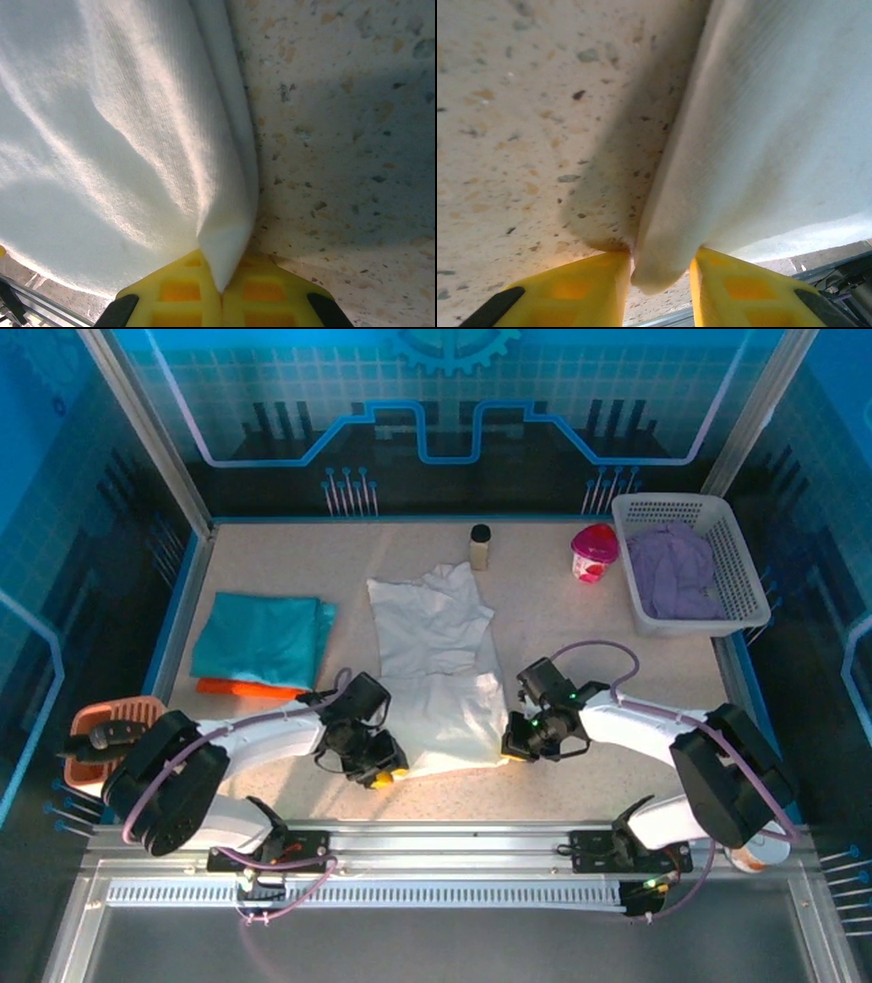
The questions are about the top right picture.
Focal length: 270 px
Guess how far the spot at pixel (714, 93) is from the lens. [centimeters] 5.4 cm.
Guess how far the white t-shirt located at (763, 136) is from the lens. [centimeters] 6.7 cm.
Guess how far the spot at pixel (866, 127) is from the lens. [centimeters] 8.7 cm.
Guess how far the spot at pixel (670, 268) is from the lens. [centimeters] 8.5 cm.
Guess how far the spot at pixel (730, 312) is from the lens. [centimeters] 5.5 cm.
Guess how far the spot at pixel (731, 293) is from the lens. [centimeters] 7.0 cm.
